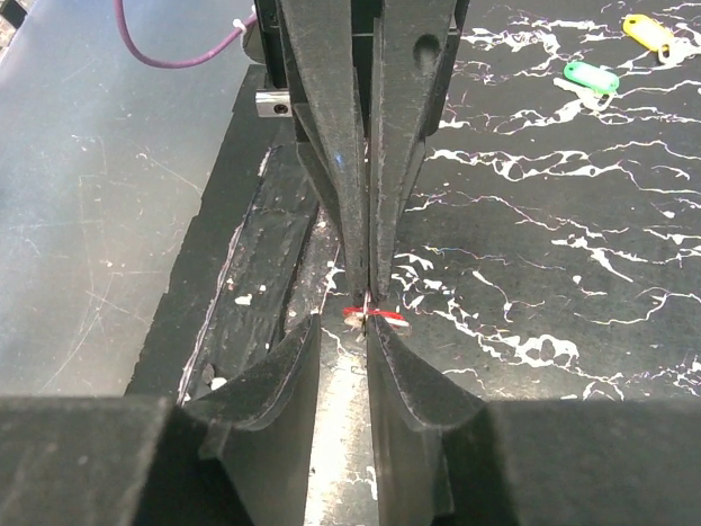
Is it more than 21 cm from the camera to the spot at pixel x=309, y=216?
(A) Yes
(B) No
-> A
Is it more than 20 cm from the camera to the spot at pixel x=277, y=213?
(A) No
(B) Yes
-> B
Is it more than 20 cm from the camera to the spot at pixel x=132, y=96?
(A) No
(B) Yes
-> B
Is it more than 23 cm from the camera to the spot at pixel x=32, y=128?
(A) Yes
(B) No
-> A
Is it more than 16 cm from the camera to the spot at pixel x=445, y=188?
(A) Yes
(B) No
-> A
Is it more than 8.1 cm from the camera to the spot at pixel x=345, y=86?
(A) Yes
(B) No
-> A
